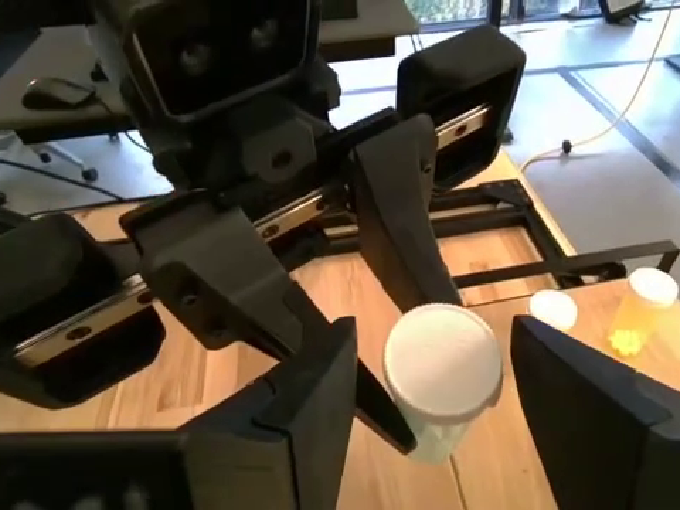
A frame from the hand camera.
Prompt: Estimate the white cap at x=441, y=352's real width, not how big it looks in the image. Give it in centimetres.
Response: 2.9

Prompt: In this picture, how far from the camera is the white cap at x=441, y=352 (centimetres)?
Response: 11.3

